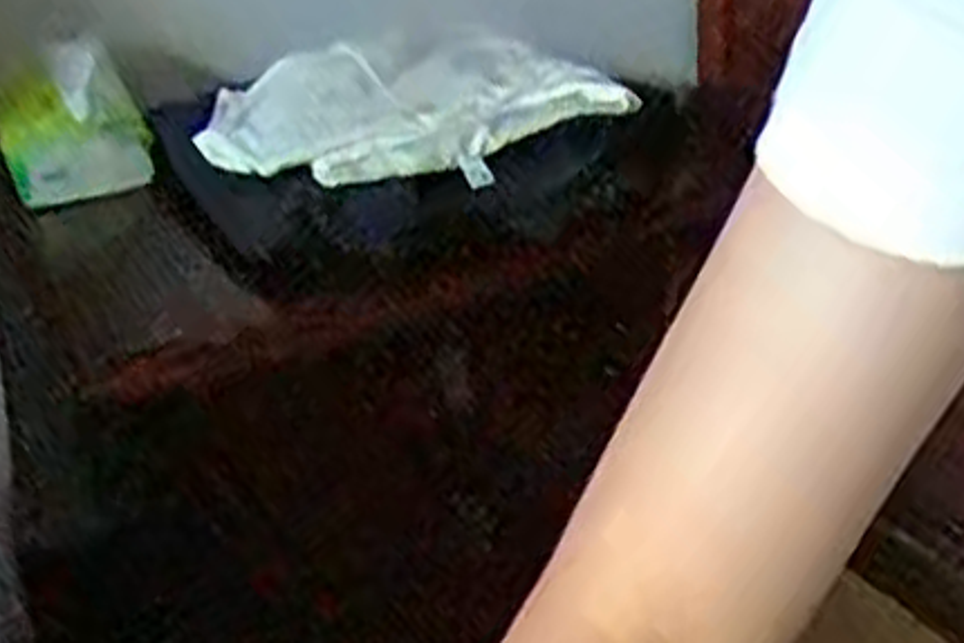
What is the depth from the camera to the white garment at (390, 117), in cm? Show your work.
Edges: (214, 109), (640, 109)
True size parallel to the image plane ~ 31.6 cm
Size in the image = 640 - 214 = 426 px
Focal length ~ 1340 px
Distance = focal length * true size / size in the image = 1340 * 31.6 / 426 = 99.4 cm
